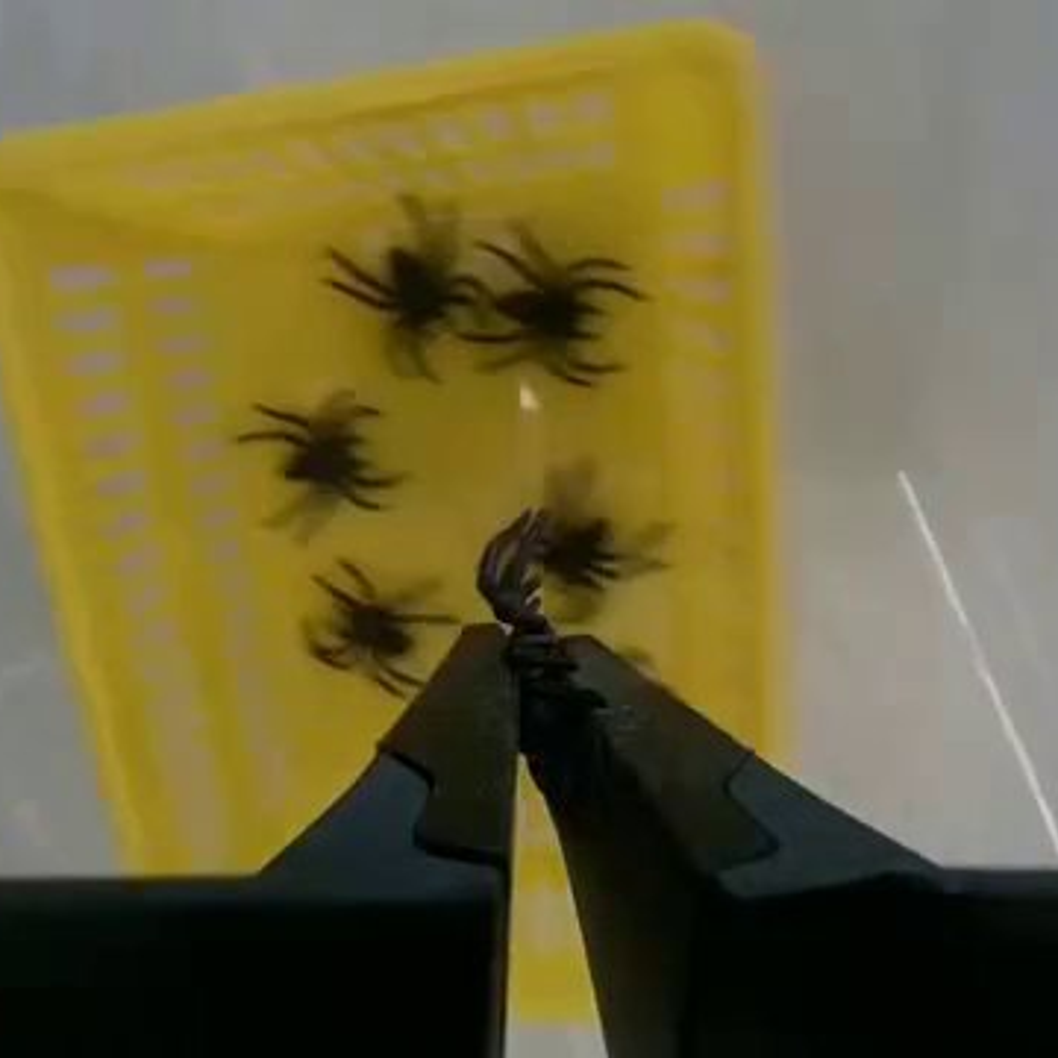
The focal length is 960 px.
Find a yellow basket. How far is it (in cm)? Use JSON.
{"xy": [157, 221], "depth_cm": 16.1}
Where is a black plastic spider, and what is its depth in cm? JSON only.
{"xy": [365, 645], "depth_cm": 20.7}
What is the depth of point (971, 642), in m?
0.19
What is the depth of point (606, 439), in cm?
18.6
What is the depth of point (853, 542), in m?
0.19
